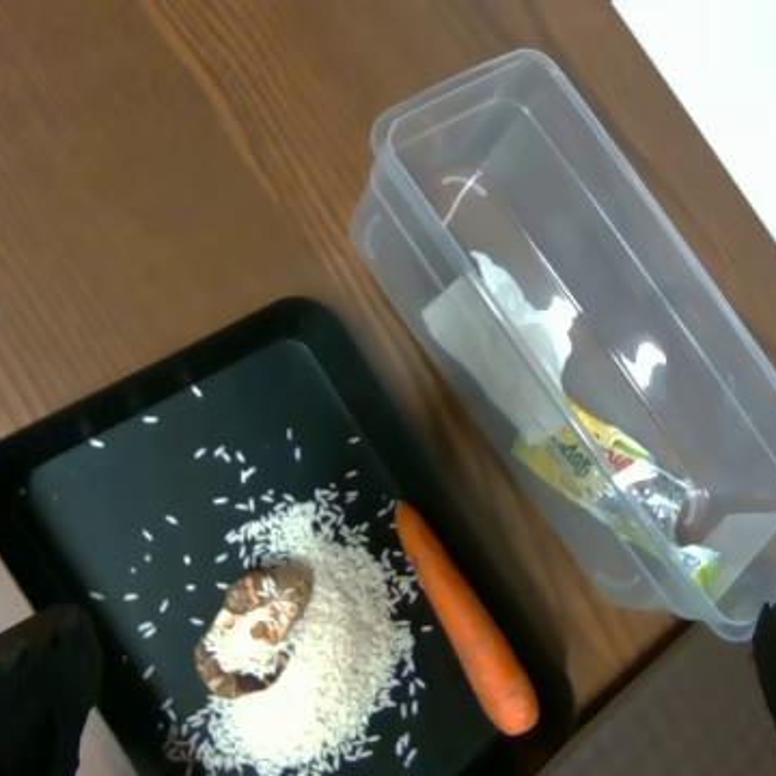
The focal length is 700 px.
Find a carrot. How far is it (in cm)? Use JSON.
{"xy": [499, 680], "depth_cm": 36.6}
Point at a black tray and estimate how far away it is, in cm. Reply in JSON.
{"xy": [67, 494], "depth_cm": 34.0}
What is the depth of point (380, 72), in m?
0.474
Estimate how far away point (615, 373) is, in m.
0.477
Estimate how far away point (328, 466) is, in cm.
38.9
